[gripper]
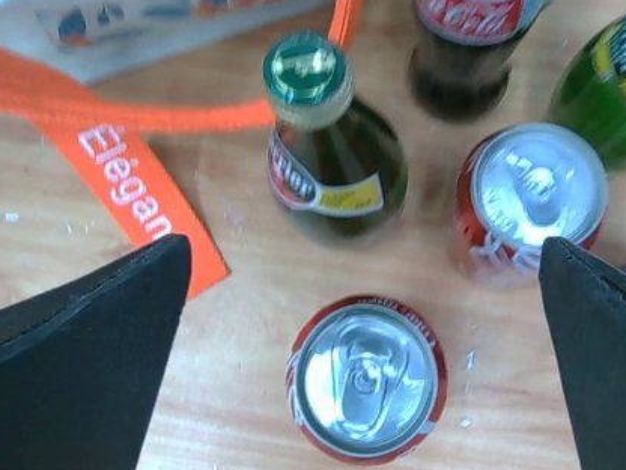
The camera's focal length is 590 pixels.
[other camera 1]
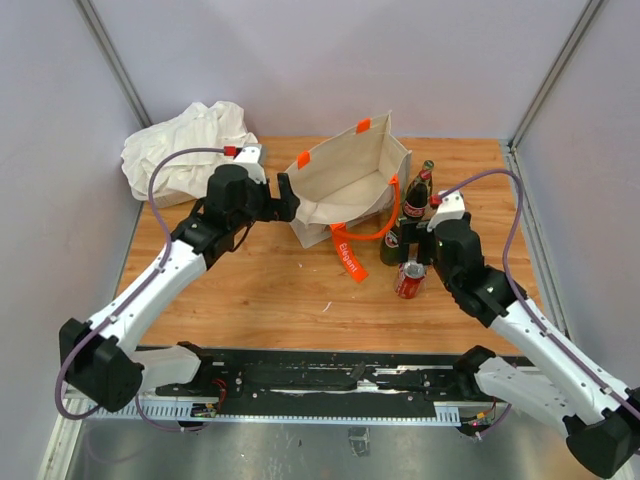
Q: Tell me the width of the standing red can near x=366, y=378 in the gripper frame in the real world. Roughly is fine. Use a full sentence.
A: Measured across, the standing red can near x=366, y=378 in the gripper frame comes to 6 cm.
